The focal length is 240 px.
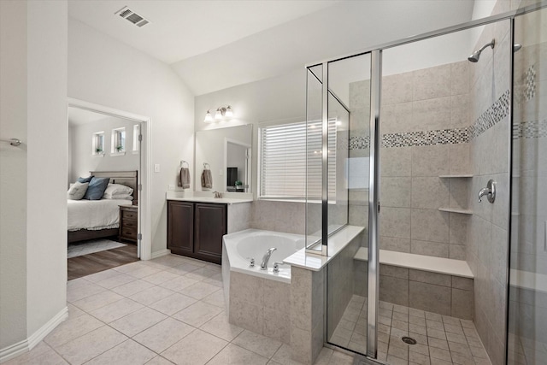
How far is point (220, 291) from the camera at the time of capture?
244cm

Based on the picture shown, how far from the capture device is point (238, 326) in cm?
185

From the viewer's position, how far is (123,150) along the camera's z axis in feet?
16.8

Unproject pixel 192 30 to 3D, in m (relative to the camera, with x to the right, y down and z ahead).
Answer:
(-0.97, -1.82, 2.85)

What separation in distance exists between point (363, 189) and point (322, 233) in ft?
1.37

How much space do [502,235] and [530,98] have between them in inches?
31.5

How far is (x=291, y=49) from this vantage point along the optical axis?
285 cm

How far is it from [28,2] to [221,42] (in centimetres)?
187

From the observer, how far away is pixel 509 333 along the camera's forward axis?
1.23 meters

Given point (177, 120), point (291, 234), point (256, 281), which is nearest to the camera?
point (256, 281)

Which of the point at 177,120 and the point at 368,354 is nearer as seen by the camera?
the point at 368,354

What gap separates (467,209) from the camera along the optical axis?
221 centimetres

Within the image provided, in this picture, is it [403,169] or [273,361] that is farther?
[403,169]

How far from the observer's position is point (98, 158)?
5.64 metres

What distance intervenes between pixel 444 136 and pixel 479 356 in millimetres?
1814

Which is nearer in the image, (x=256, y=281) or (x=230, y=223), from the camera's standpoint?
(x=256, y=281)

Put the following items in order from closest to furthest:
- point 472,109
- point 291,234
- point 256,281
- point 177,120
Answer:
point 256,281, point 472,109, point 291,234, point 177,120

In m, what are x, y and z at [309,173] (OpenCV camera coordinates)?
(0.28, -0.06, 1.81)

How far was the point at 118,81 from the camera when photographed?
3.03m

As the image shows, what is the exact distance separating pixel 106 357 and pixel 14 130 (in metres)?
1.57

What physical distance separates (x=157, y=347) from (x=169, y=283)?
108 centimetres

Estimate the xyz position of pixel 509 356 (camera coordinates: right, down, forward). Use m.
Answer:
(1.21, 0.89, 1.22)

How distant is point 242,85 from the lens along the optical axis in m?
3.53
